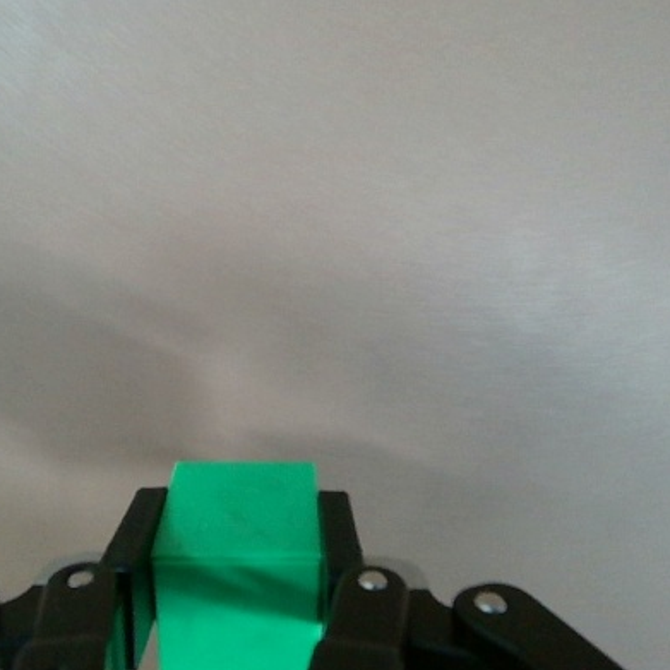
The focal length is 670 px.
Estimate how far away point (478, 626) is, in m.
0.104
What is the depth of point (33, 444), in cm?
20.5
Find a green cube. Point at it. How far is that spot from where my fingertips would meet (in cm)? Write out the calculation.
Where the fingertips would meet: at (242, 556), depth: about 16.4 cm
Green cube: at (242, 573), depth: about 12.8 cm
Ahead = object depth - fingertip depth = 12.8 - 16.4 = -3.6 cm
Right of the fingertips: about 0.2 cm
Down from the fingertips: about -1.0 cm
Total distance = sqrt(ahead^2 + right^2 + down^2) = sqrt((-3.6)^2 + 0.2^2 + (-1.0)^2) = 3.7 cm
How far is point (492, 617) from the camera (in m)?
0.105
